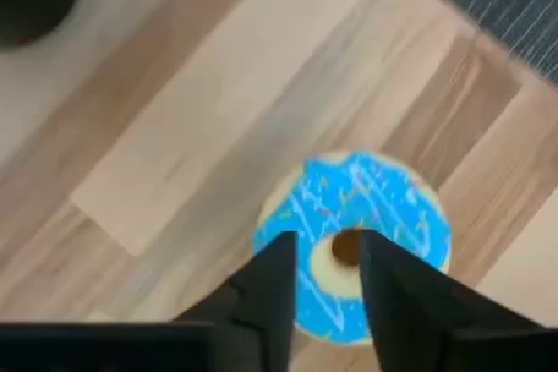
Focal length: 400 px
- which way to nudge the arm for the blue-frosted donut at column 354, row 193, left or right
= right
- How far forward must the end effector still travel before its fingertips come level with the blue-frosted donut at column 354, row 193 in inches?
= 2.0
